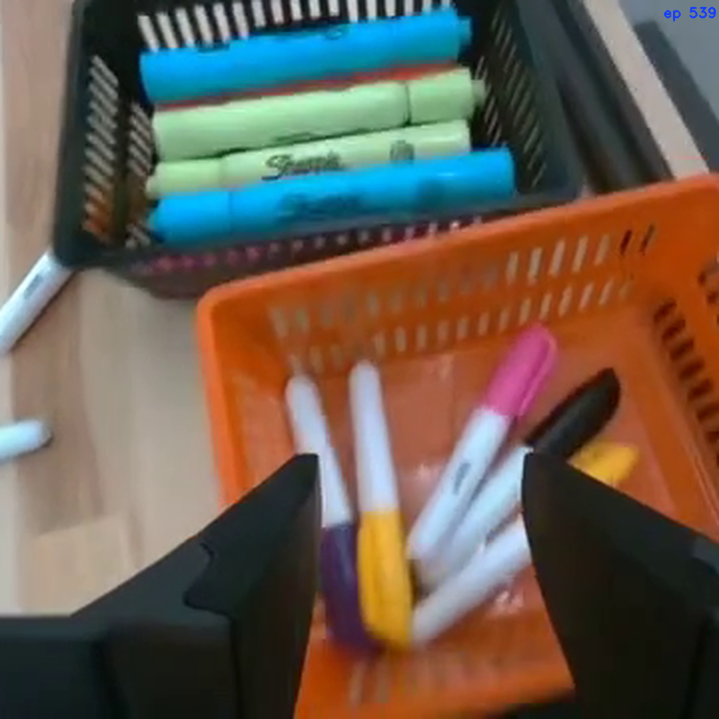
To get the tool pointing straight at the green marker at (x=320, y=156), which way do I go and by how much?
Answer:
Left by 25 mm, then up by 42 mm.
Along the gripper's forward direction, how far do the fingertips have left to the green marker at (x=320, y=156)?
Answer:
149 mm.
